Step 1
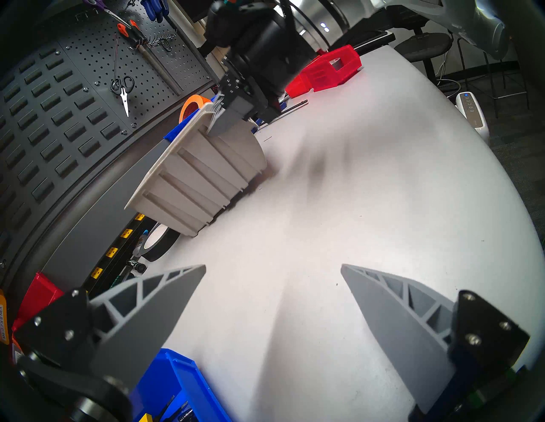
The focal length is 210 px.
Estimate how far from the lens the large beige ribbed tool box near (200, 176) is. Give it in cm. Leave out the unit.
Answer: 30.7
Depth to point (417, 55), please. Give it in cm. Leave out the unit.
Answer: 116.0
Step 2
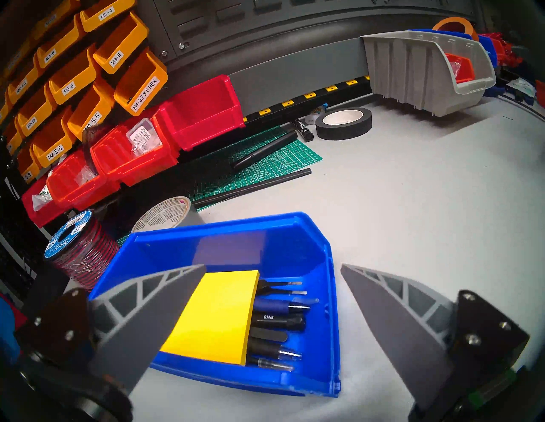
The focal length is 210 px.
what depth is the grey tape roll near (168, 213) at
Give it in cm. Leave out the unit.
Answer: 29.5
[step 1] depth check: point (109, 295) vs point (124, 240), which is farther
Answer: point (124, 240)
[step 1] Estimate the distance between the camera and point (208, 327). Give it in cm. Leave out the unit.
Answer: 20.2
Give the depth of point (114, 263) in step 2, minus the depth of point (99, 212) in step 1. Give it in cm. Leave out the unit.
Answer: -22.7
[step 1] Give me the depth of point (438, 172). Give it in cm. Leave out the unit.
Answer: 17.4
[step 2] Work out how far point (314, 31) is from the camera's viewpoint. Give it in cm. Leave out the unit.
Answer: 37.7
